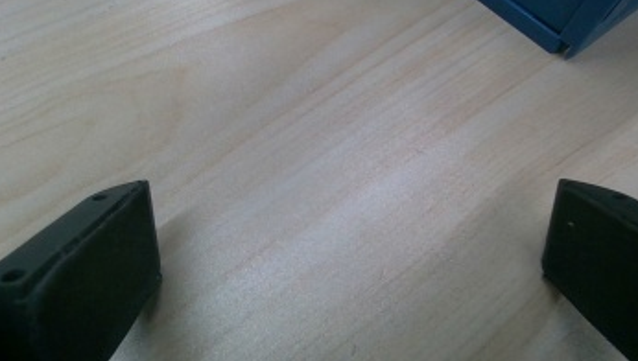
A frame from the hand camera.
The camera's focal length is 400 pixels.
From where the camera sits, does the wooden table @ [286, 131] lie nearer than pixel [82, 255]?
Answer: no
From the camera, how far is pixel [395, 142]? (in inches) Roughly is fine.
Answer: approx. 5 inches
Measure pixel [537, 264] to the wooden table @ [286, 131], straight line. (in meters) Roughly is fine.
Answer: approx. 0.07 meters
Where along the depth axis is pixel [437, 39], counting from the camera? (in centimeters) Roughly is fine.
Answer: approx. 13 centimeters
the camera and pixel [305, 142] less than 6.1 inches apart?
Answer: yes
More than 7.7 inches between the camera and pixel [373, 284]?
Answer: no
